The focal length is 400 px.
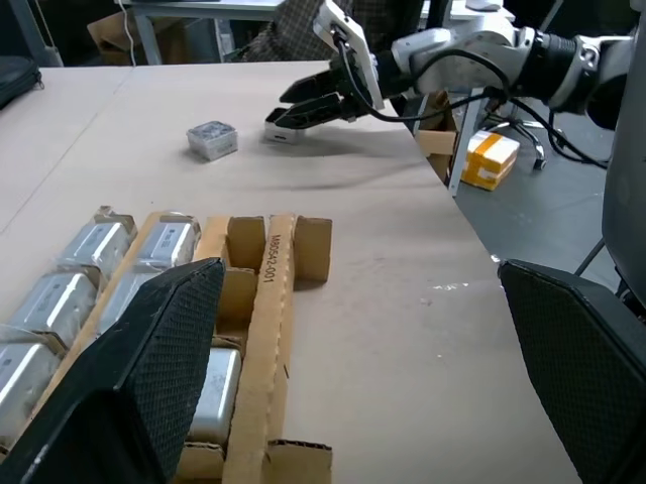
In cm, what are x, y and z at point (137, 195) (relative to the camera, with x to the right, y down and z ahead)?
(-16.7, -4.4, 35.3)

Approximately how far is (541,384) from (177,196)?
0.330 m

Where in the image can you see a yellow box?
[485,160]

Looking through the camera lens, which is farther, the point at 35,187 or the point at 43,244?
the point at 35,187

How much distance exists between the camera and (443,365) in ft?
0.721

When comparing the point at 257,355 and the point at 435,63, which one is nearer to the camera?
the point at 257,355

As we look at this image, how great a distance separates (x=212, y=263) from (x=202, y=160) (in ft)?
1.093

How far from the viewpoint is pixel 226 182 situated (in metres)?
0.371

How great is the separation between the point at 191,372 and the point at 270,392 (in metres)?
0.101

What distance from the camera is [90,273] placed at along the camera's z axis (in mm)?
224

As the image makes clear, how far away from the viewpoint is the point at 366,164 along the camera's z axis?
0.398 m

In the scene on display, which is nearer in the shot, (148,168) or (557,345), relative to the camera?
(557,345)

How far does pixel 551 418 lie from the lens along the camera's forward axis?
0.080 m

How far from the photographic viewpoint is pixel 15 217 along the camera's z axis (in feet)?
1.064

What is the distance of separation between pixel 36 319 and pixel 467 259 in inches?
10.48

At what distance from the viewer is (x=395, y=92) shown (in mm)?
397

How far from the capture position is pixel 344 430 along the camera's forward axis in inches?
7.47

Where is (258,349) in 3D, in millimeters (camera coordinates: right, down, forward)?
(-32, 51, 191)
